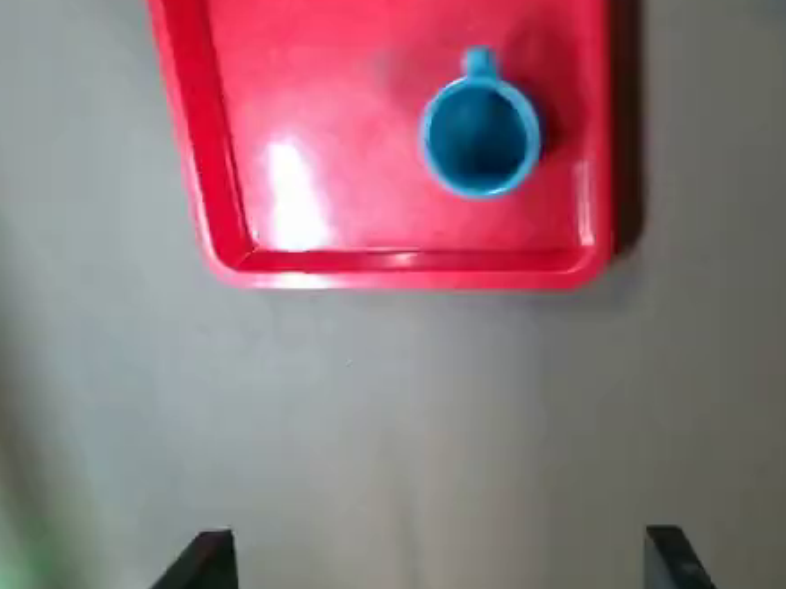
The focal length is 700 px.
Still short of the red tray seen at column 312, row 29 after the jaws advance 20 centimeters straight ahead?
Yes

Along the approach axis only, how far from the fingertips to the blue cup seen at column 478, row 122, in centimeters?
The blue cup seen at column 478, row 122: 35.6 centimeters.

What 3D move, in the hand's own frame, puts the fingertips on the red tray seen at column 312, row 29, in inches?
It's 4.7 inches left, 8.1 inches up and 15.0 inches forward.

